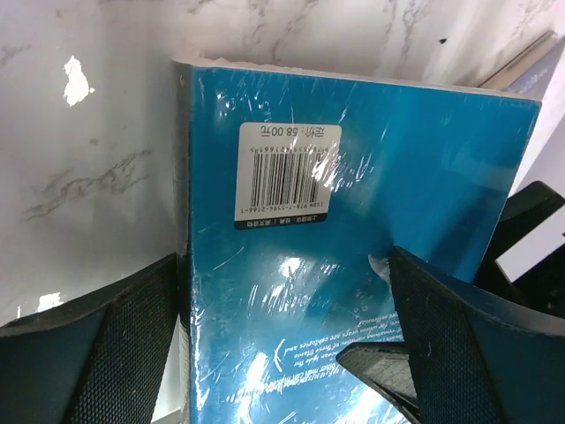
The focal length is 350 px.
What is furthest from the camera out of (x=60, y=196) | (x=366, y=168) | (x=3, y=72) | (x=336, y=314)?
(x=336, y=314)

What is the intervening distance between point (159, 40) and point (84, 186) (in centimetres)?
4.9

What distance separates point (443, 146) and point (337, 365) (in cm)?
11.1

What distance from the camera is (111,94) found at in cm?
9.6

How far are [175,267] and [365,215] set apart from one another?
7.9 cm

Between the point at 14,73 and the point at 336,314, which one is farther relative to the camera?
the point at 336,314

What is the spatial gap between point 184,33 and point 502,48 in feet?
0.87

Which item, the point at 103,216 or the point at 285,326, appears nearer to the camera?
the point at 103,216

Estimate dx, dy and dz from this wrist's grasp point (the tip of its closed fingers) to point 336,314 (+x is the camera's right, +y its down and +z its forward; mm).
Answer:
(23, 25, 1)

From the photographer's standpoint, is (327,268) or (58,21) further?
(327,268)

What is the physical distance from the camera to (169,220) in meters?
0.13

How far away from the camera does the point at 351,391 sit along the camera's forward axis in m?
0.18

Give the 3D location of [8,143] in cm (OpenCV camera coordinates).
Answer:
(-7.0, -1.8, 8.6)

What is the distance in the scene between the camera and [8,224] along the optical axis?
95 millimetres

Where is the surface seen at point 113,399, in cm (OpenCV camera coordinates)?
(-4.7, 5.0, 9.2)

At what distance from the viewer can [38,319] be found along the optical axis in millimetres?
79

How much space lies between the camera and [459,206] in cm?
15.4

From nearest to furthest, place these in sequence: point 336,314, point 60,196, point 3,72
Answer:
1. point 3,72
2. point 60,196
3. point 336,314

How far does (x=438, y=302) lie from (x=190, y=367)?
0.09m

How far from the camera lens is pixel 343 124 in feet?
0.36

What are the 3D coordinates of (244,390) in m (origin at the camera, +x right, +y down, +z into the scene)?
(-0.018, 0.075, 0.145)

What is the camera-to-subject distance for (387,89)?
11.2 centimetres

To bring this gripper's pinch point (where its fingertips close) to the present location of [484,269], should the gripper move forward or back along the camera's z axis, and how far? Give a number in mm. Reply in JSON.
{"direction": "forward", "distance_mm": 56}

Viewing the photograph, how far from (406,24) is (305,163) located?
0.11 metres

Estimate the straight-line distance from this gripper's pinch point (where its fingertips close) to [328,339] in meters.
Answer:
0.04

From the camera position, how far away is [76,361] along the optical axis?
0.248 feet

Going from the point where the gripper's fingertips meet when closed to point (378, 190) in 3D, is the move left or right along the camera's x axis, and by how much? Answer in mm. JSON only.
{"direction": "right", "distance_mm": 35}
